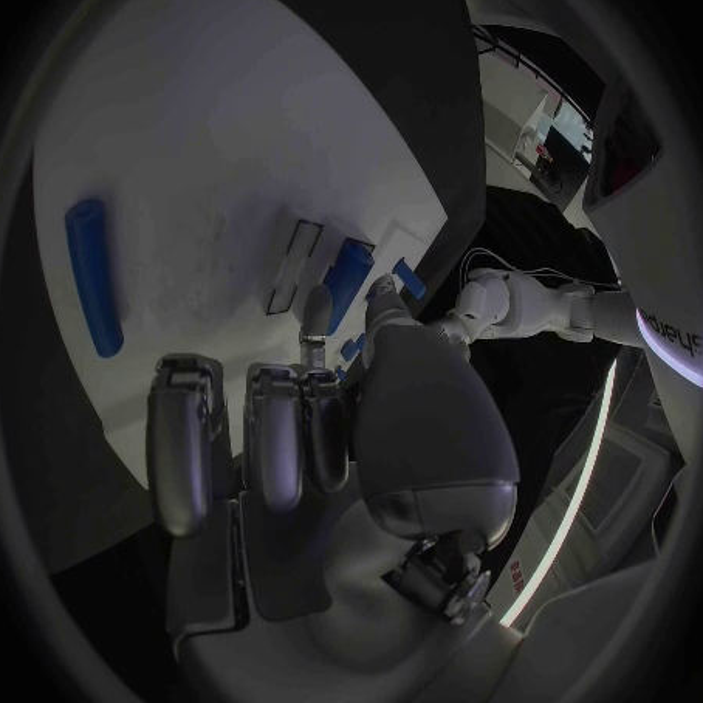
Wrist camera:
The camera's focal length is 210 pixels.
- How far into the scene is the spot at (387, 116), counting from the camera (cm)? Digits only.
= 9.3
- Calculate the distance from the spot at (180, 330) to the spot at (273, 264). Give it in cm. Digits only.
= 6.1
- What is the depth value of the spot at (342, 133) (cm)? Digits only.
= 8.5
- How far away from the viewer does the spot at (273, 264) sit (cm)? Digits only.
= 10.9
